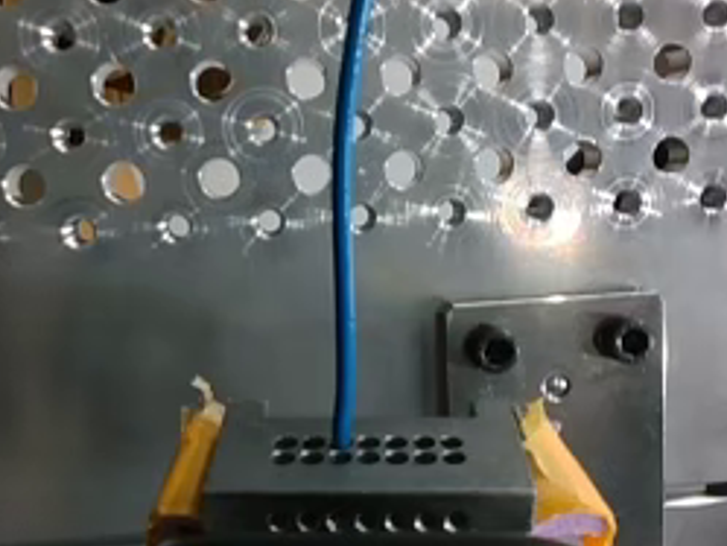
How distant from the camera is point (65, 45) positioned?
18.2 cm

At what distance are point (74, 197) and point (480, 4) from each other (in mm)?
95

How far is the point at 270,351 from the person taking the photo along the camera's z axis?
0.635ft

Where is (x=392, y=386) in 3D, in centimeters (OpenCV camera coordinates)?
(0.7, 2.6, 19.8)

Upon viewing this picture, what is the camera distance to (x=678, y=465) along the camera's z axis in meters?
0.21

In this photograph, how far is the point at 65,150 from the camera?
184 millimetres

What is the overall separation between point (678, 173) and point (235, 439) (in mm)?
130

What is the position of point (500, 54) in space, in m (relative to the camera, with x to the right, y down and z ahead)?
(0.029, -0.047, 0.192)

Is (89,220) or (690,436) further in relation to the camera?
(690,436)

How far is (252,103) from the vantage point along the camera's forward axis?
18.7 centimetres

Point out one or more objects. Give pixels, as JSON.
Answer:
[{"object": "blue cable", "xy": [345, 188]}]

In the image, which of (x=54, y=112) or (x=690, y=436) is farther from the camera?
(x=690, y=436)

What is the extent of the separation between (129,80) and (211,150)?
0.071 feet

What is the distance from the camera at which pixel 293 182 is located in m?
0.19

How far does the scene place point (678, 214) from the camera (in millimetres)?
201

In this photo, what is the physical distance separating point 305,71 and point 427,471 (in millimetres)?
107

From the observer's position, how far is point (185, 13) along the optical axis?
0.603ft
